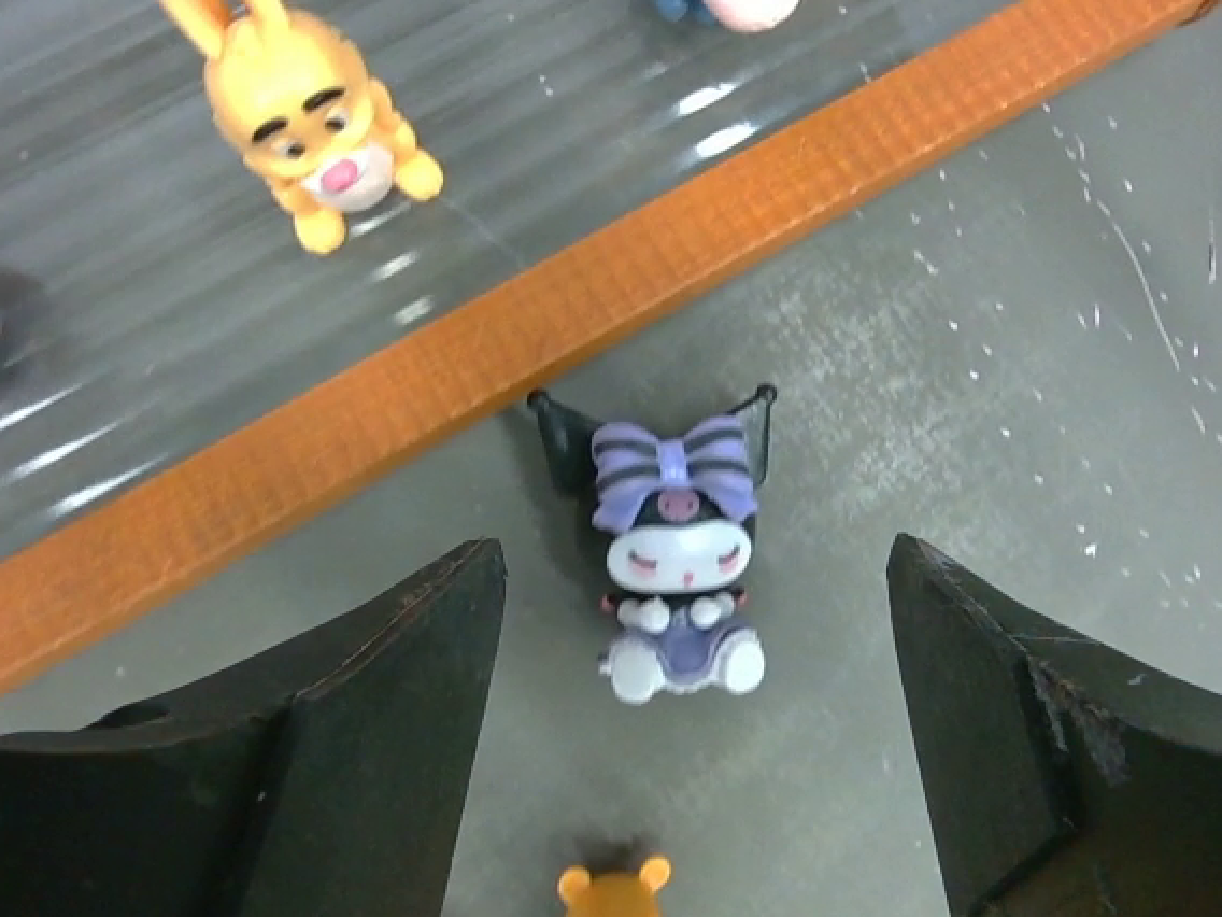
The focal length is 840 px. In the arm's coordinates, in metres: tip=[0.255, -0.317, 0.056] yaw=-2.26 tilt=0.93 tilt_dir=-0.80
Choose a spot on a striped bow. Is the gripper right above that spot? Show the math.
Striped bow: pixel (674, 466)
Going straight down, the gripper lands at: (684, 557)
Offset right in the image ≈ -0.003 m
Offset up in the image ≈ 0.017 m
Image right, in the arm's axes = (cos(yaw), sin(yaw)) = (cos(-2.26), sin(-2.26)) = (-0.636, -0.772)
Image up, in the arm's axes = (-sin(yaw), cos(yaw)) = (0.772, -0.636)
Move = offset right × image right + offset up × image up = -0.003 × (-0.636, -0.772) + 0.017 × (0.772, -0.636) = (0.015, -0.008) m
Goal = tip + move = (0.255, -0.317) + (0.015, -0.008) = (0.270, -0.325) m
Distance to move = √(0.015² + (-0.008)²) = 0.017 m
Lined up (within 0.02 m)? 0.017 < 0.02, so yes
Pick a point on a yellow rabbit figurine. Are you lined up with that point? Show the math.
Yellow rabbit figurine: pixel (302, 121)
Going straight down, the gripper lands at: (684, 557)
Offset right in the image ≈ -0.062 m
Offset up in the image ≈ 0.068 m
Image right, in the arm's axes = (cos(yaw), sin(yaw)) = (cos(-2.26), sin(-2.26)) = (-0.636, -0.772)
Image up, in the arm's axes = (-sin(yaw), cos(yaw)) = (0.772, -0.636)
Move = offset right × image right + offset up × image up = -0.062 × (-0.636, -0.772) + 0.068 × (0.772, -0.636) = (0.092, 0.005) m
Goal = tip + move = (0.255, -0.317) + (0.092, 0.005) = (0.347, -0.312) m
Distance to move = √(0.092² + 0.005²) = 0.092 m
Lined up (within 0.02 m)? 0.092 ≥ 0.02, so no
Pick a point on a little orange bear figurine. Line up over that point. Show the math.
Little orange bear figurine: pixel (609, 915)
Going straight down, the gripper lands at: (684, 557)
Offset right in the image ≈ -0.014 m
Offset up in the image ≈ -0.074 m
Image right, in the arm's axes = (cos(yaw), sin(yaw)) = (cos(-2.26), sin(-2.26)) = (-0.636, -0.772)
Image up, in the arm's axes = (-sin(yaw), cos(yaw)) = (0.772, -0.636)
Move = offset right × image right + offset up × image up = -0.014 × (-0.636, -0.772) + (-0.074) × (0.772, -0.636) = (-0.048, 0.058) m
Goal = tip + move = (0.255, -0.317) + (-0.048, 0.058) = (0.207, -0.259) m
Distance to move = √((-0.048)² + 0.058²) = 0.075 m
Lined up before the move (within 0.02 m)? 0.075 ≥ 0.02, so no
